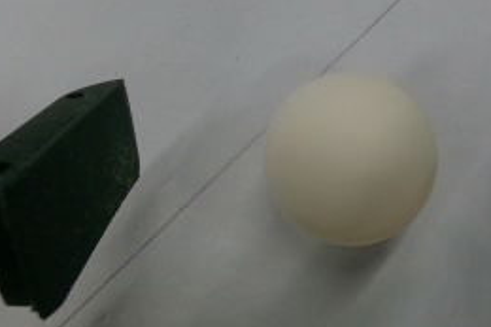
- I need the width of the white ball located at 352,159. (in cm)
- 3.8 cm
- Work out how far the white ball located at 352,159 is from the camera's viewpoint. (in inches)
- 3.2 in
